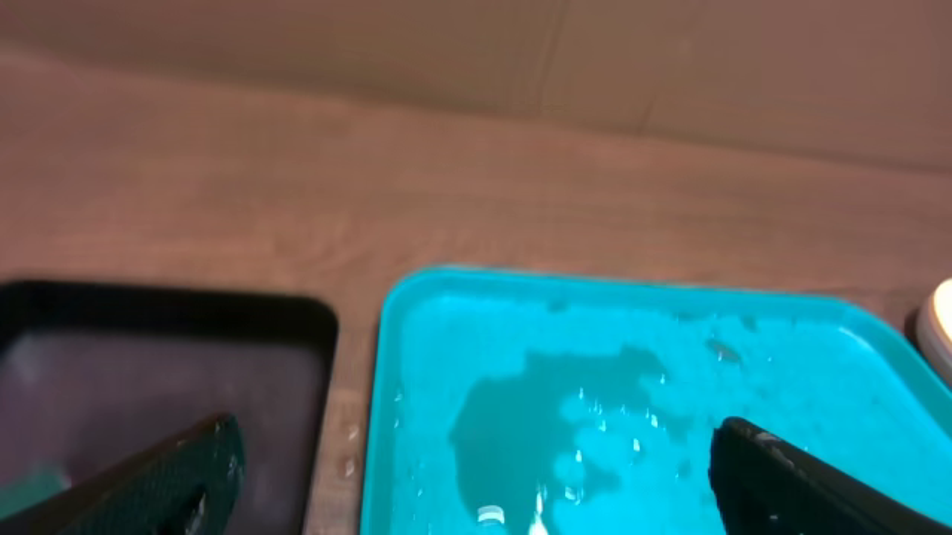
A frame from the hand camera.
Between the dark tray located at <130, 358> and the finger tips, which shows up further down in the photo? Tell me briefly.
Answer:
The finger tips are further down in the photo.
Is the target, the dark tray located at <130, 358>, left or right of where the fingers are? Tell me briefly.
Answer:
Left!
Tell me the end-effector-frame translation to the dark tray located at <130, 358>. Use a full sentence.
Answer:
The gripper should go 19.8 centimeters to the left, 9.4 centimeters down and 15.1 centimeters forward.
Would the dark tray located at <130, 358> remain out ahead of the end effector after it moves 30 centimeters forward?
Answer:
No
